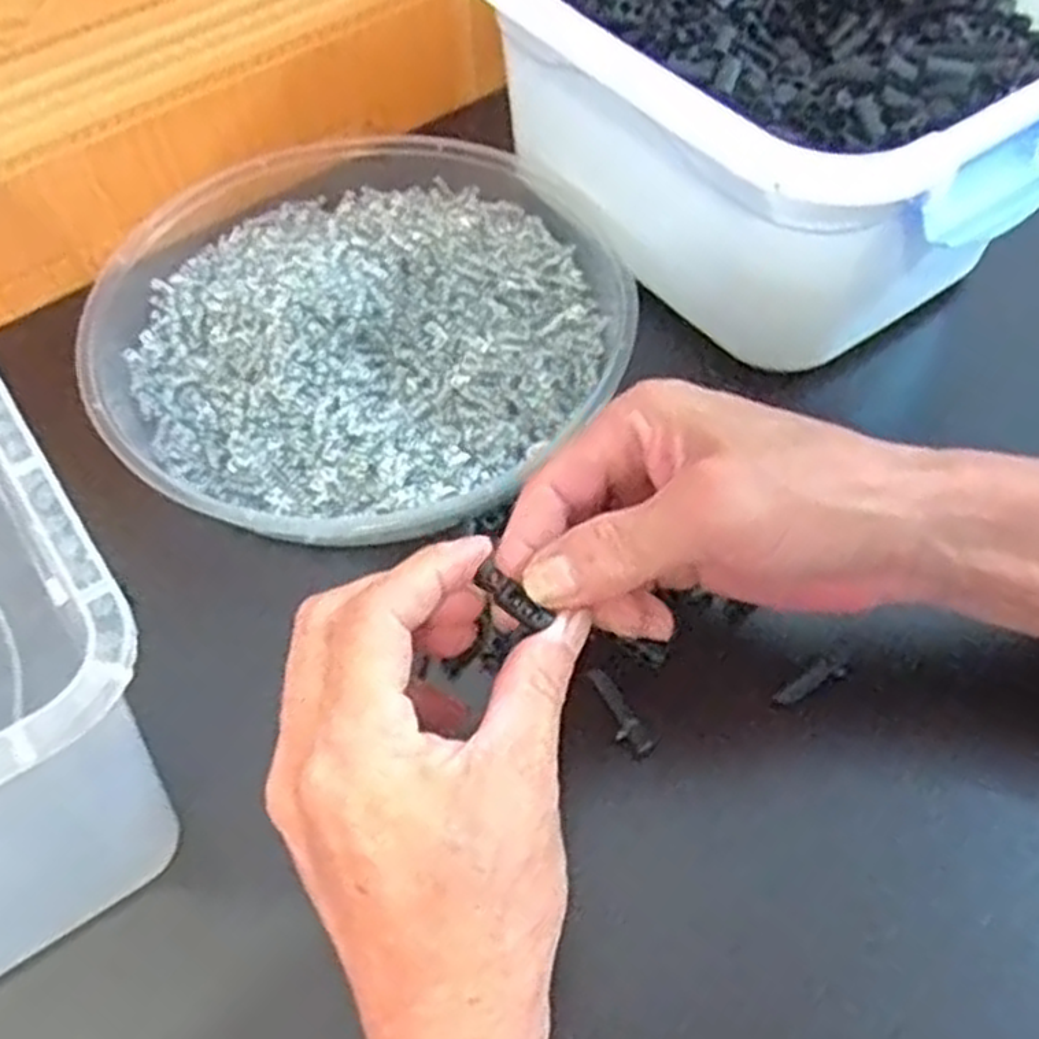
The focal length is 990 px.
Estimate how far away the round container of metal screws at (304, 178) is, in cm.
43.1
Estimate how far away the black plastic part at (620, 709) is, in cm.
34.5
